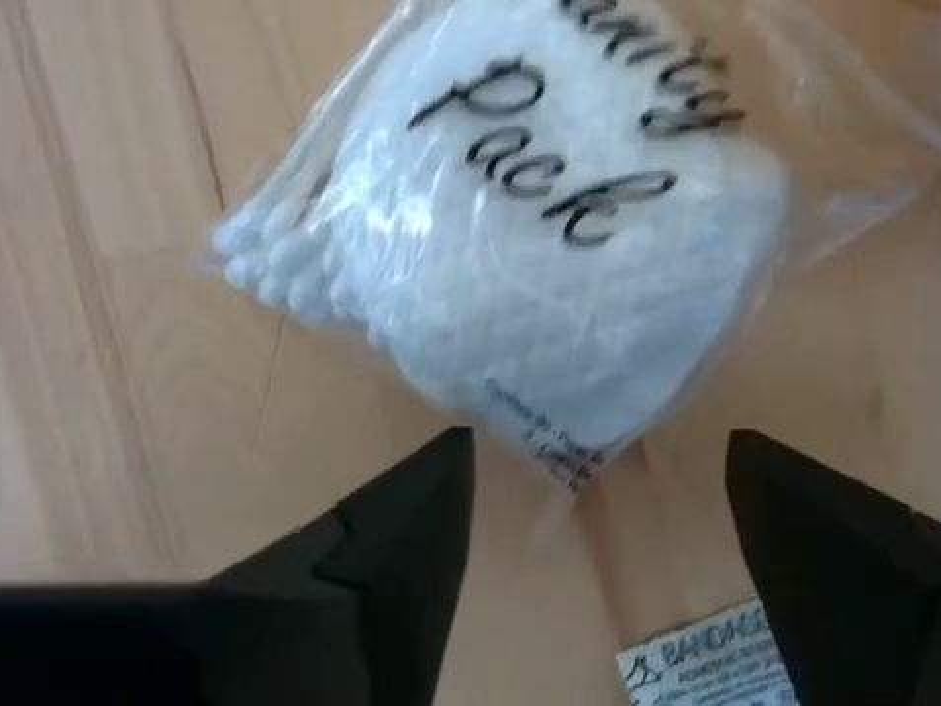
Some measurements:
left or right from the fingertips to the vanity pack at [526, 255]: left
Vertical direction from the gripper axis to the vanity pack at [526, 255] in wrist view: up
